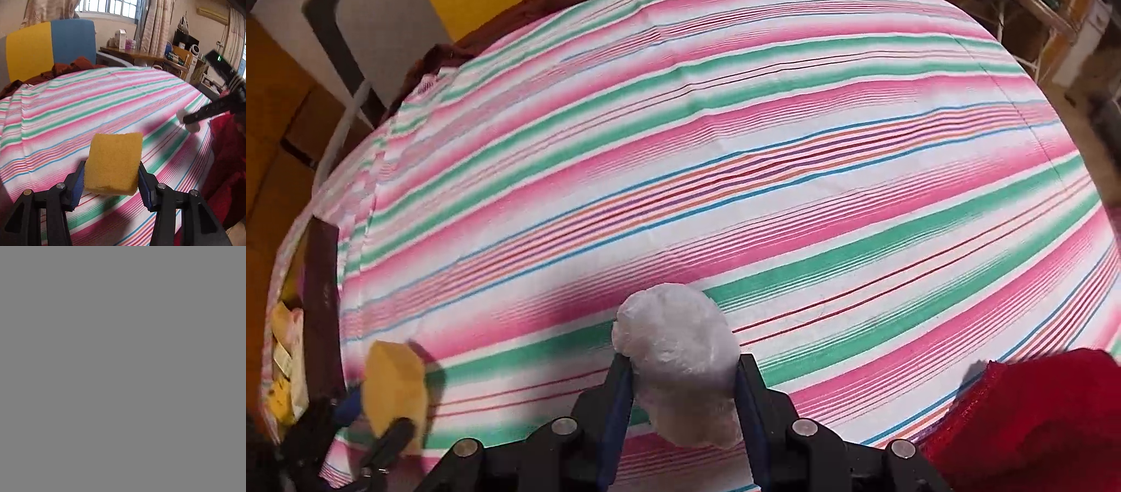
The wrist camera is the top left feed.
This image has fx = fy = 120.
With the yellow sponge near column 113, row 162 set to zero depth, the dark brown cloth near column 75, row 65 sits at 330 mm.
With the spot at pixel column 103, row 147 set to zero depth, the spot at pixel column 21, row 129 sits at 57 mm.
With the spot at pixel column 197, row 90 set to zero depth, the spot at pixel column 114, row 37 sits at 481 mm.
With the spot at pixel column 44, row 95 set to zero depth, the spot at pixel column 192, row 109 sits at 88 mm.
From the lens, the spot at pixel column 192, row 74 is about 1972 mm away.
